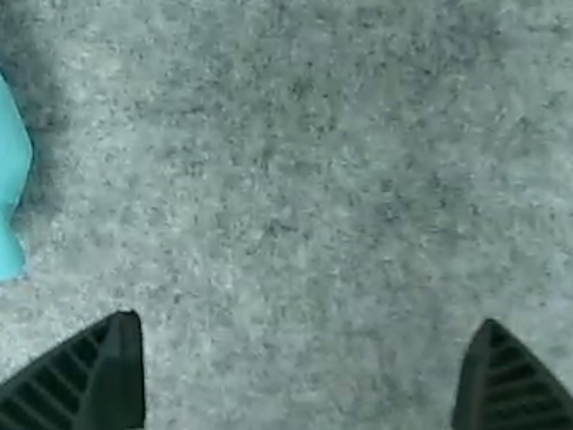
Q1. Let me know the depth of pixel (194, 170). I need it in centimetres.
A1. About 18.7 cm

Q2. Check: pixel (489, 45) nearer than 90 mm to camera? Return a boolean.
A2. False

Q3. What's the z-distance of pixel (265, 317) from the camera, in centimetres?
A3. About 19.5 cm

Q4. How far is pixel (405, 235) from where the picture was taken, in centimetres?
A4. About 19.8 cm

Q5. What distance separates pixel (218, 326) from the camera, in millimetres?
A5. About 193 mm

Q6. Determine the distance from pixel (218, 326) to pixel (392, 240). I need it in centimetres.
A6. About 4.8 cm

